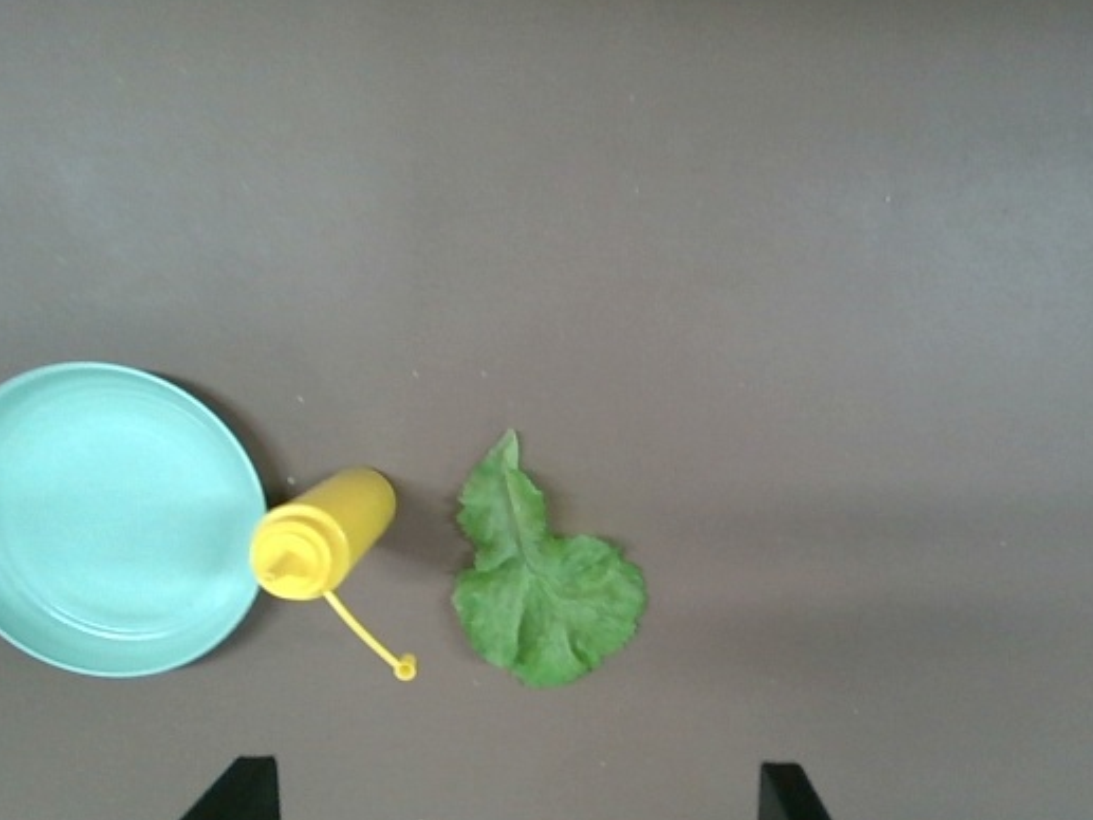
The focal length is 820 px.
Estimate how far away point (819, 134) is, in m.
0.500
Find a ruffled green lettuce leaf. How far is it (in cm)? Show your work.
Position in the image: (544, 586)
Edge pixels: (459, 502), (601, 658)
Apparent size = √((601 - 459)² + (658 - 502)²) = 211 px
Real size ≈ 14.1 cm
Depth = focal length · real size / apparent size = 820 · 14.1 / 211 = 54.8 cm
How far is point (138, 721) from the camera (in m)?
0.550
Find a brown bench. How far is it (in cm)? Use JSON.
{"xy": [850, 248], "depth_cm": 51.3}
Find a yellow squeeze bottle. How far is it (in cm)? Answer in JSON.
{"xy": [320, 533], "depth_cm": 38.7}
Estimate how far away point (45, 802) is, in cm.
55.8
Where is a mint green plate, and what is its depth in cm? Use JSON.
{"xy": [87, 510], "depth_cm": 51.7}
